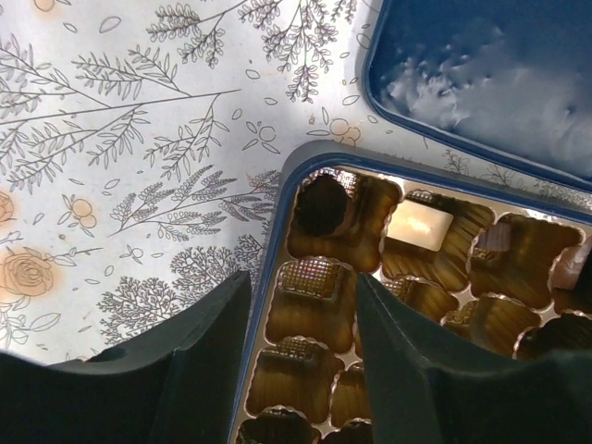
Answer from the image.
Operator: Depth estimate for the spot at <385, 314>, please. (in mm)
Robot: 96 millimetres.
Operator: Along the viewing direction, how far away is the spot at <425, 214> in mm?
Robot: 197 millimetres.
Operator: Please report the distance between the lens and the spot at <206, 85>. (in mm)
Robot: 195 millimetres.
Operator: Which of the two, the spot at <403, 70> or the spot at <125, 291>, is further from the camera?
Robot: The spot at <125, 291>.
Operator: Along the viewing direction, how far away is the spot at <589, 338> in mm?
Robot: 199 millimetres.
Operator: From this vantage point, how far off is the spot at <272, 312> in mm?
Robot: 200 millimetres.
Operator: Distance of the spot at <385, 314> relative to the spot at <125, 291> in mm?
Robot: 178 millimetres.
